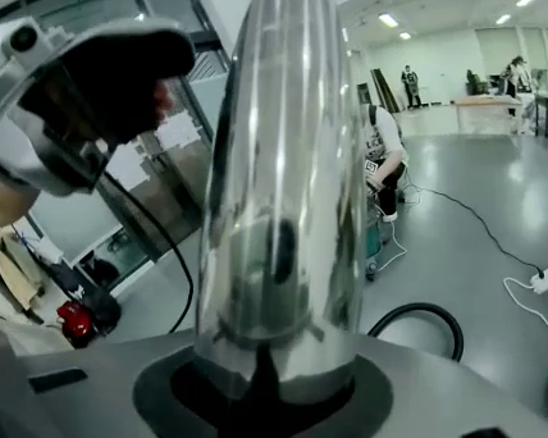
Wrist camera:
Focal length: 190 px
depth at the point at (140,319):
148 cm
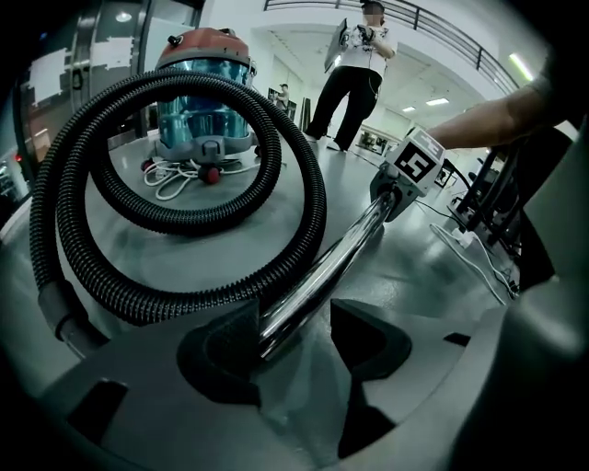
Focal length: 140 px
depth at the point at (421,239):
28 cm
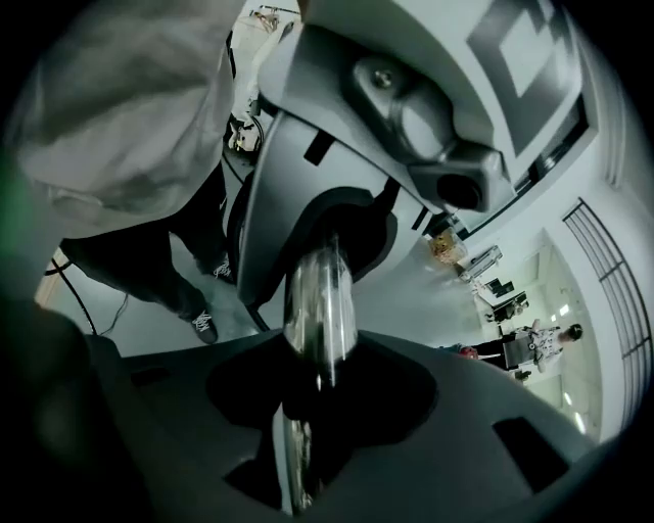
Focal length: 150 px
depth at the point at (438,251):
255 cm
